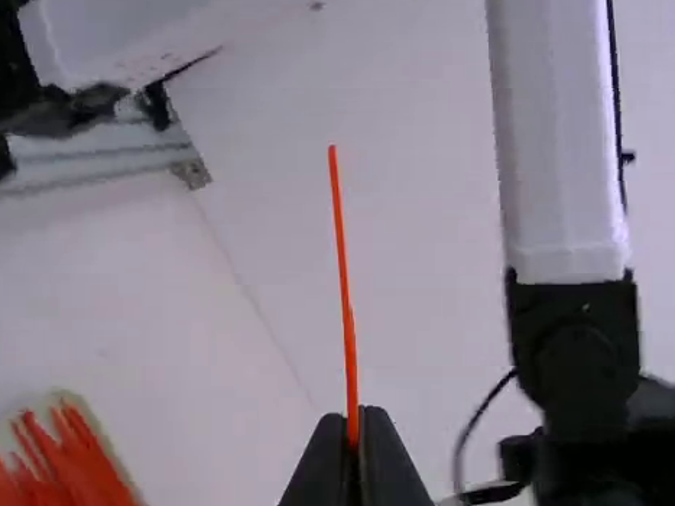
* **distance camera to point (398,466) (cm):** 7
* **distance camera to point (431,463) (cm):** 89
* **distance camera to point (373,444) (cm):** 8
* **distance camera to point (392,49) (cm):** 75
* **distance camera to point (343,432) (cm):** 8
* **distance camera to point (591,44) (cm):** 24
